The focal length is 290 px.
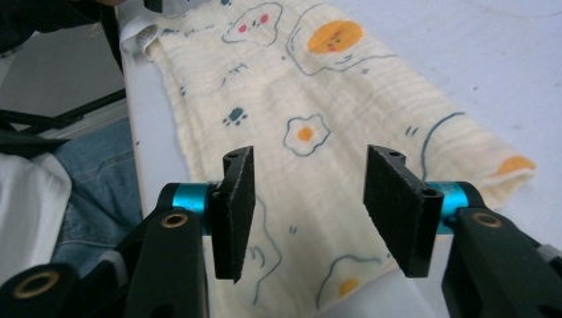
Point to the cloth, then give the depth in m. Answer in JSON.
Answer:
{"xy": [318, 113], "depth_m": 0.178}

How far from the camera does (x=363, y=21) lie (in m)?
0.23

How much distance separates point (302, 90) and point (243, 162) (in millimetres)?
116

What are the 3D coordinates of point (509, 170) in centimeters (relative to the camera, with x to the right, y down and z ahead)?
(9.6, 0.5, 12.0)

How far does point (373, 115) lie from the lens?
0.17 metres

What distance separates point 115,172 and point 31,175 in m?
0.07

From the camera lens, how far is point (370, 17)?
8.96 inches

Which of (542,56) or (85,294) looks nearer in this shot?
(85,294)

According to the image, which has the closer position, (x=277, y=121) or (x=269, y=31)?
(x=277, y=121)

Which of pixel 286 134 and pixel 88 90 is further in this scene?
pixel 88 90

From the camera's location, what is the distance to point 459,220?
0.219 feet

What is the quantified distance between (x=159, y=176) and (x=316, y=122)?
0.10 metres

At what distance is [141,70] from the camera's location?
0.859 ft

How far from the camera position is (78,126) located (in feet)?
4.48

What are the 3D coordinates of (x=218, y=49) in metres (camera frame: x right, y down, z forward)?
(-0.055, -0.096, 0.252)

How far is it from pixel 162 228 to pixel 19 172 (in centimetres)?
29.9

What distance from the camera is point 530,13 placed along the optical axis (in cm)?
18.9

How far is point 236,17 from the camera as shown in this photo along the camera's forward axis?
28.0 centimetres
